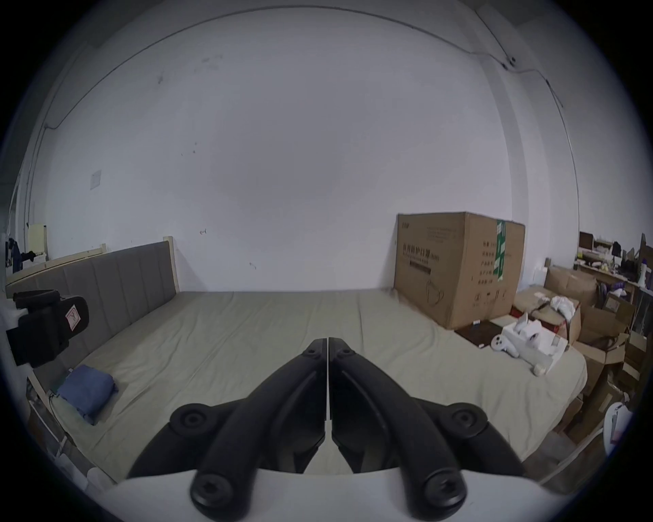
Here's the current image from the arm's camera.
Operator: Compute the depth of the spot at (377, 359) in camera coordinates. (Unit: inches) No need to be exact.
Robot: 22
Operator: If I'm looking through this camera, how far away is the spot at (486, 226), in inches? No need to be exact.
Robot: 24
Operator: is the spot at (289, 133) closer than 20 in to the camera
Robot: no
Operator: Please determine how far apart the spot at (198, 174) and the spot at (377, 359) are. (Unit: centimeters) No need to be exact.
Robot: 137
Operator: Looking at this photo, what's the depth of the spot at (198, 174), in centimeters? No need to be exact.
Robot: 98
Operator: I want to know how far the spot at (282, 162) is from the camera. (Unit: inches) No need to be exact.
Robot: 41
